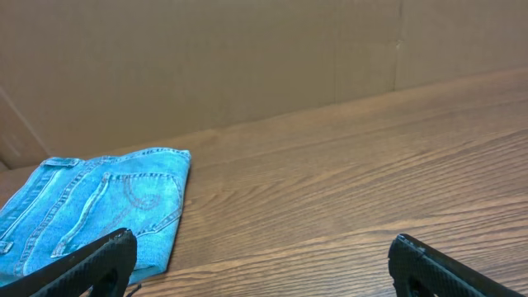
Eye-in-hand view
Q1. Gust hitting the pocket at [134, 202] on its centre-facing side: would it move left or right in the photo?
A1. Left.

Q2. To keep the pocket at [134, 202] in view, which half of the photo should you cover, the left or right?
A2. Right.

